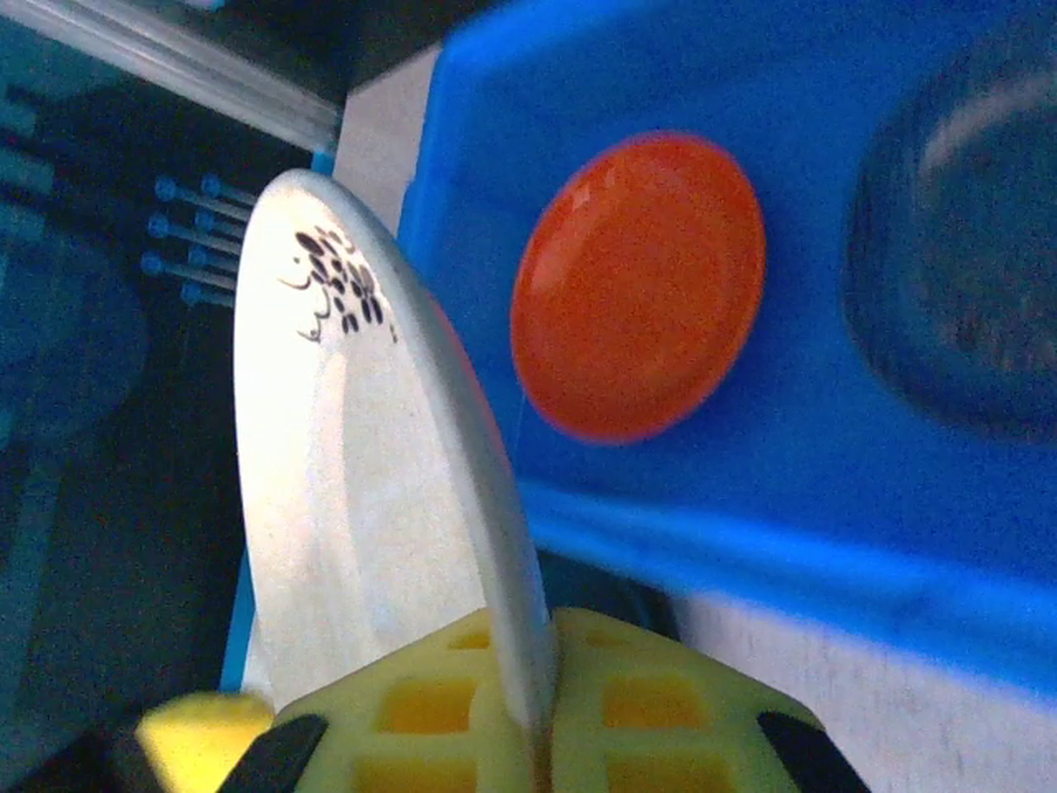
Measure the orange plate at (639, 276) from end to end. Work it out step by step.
Real size ≈ 14.9 cm
Edges: (579, 437), (698, 139)
Apparent size = √((698 − 579)² + (437 − 139)²) = 321 px
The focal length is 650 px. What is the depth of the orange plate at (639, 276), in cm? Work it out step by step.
Distance from the camera = focal length × real size ÷ apparent size = 650 × 14.9 ÷ 321 = 30.2 cm
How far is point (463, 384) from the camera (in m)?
0.069
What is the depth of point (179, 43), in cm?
58.9
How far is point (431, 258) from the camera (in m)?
0.341
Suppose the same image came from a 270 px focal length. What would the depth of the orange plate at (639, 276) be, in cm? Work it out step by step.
Distance from the camera = focal length × real size ÷ apparent size = 270 × 14.9 ÷ 321 = 12.5 cm
